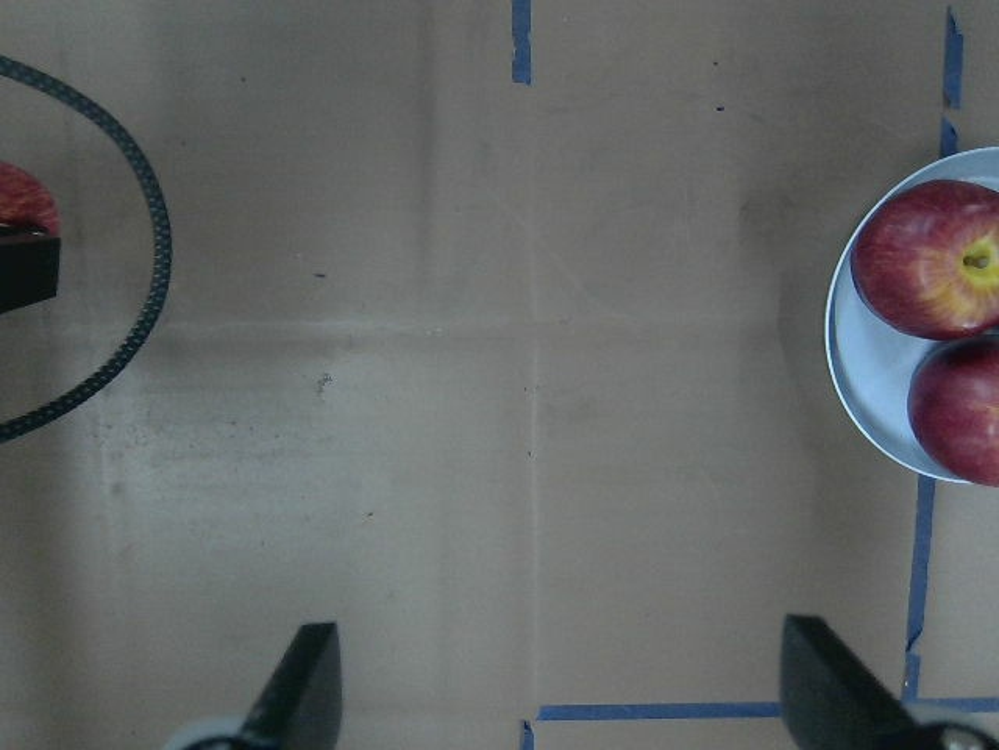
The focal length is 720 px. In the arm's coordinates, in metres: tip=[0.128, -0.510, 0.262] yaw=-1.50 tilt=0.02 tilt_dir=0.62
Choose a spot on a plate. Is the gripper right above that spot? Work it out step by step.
Plate: at (871, 358)
Where the gripper would land: (529, 440)
Error right in the picture ≈ 0.193 m
Error up in the picture ≈ 0.045 m
Picture right, in the arm's axes = (cos(yaw), sin(yaw)) = (cos(-1.50), sin(-1.50)) = (0.071, -0.997)
Picture up, in the arm's axes = (-sin(yaw), cos(yaw)) = (0.997, 0.071)
Move = error right * picture right + error up * picture up = 0.193 * (0.071, -0.997) + 0.045 * (0.997, 0.071) = (0.059, -0.189) m
New position = tip + move = (0.128, -0.510) + (0.059, -0.189) = (0.187, -0.699) m
Length of the move = sqrt(0.059^2 + (-0.189)^2) = 0.198 m
Lined up (within 0.02 m)? 0.198 >= 0.02, so no
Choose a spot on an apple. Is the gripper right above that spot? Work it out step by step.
Apple: at (924, 258)
Where the gripper would land: (529, 440)
Error right in the picture ≈ 0.185 m
Error up in the picture ≈ 0.096 m
Picture right, in the arm's axes = (cos(yaw), sin(yaw)) = (cos(-1.50), sin(-1.50)) = (0.071, -0.997)
Picture up, in the arm's axes = (-sin(yaw), cos(yaw)) = (0.997, 0.071)
Move = error right * picture right + error up * picture up = 0.185 * (0.071, -0.997) + 0.096 * (0.997, 0.071) = (0.109, -0.178) m
New position = tip + move = (0.128, -0.510) + (0.109, -0.178) = (0.237, -0.688) m
Length of the move = sqrt(0.109^2 + (-0.178)^2) = 0.209 m
Lined up (within 0.02 m)? 0.209 >= 0.02, so no
